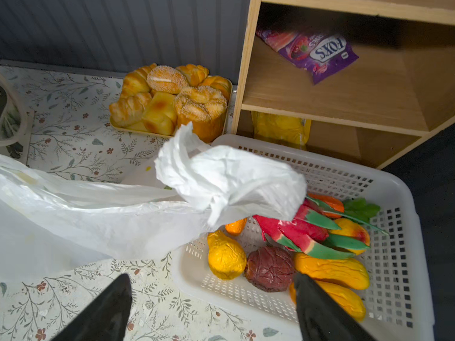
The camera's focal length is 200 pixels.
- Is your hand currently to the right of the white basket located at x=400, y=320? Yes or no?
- No
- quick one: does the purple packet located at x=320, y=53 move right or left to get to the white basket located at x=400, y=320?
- Right
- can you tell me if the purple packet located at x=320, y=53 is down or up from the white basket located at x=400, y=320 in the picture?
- Up
